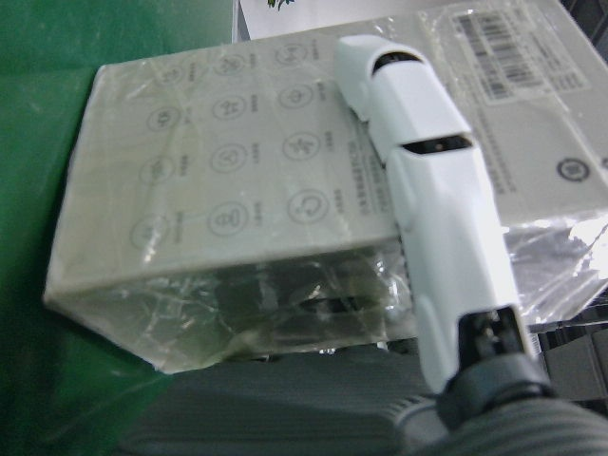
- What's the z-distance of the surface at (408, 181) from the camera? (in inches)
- ~3.4 inches.
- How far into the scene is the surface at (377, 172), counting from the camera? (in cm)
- ~10.4 centimetres.
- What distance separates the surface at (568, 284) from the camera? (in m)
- ~0.124 metres.
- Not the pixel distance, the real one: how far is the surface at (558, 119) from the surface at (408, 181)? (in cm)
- ~5.1 centimetres.
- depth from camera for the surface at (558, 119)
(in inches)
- ~4.2 inches.
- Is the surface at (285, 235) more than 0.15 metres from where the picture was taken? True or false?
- False.
